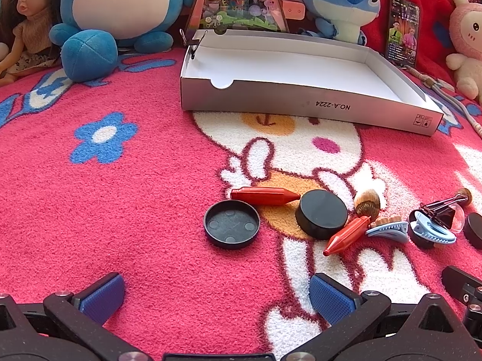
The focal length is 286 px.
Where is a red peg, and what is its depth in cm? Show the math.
Position in the image: (264, 196)
Edges: (229, 195), (300, 197)
Span in the image = sqrt((300 - 229)^2 + (197 - 195)^2) = 71 px
True span: about 4.6 cm
Depth = focal length * true span / span in the image = 286 * 4.6 / 71 = 18.5 cm
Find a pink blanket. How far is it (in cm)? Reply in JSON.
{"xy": [48, 204], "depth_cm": 18.0}
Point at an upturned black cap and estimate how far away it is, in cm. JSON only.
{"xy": [231, 224], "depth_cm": 16.9}
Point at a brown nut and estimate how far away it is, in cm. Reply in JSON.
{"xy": [366, 202], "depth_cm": 17.1}
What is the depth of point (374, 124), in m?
0.259
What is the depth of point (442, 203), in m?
0.176
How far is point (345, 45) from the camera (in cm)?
38.5
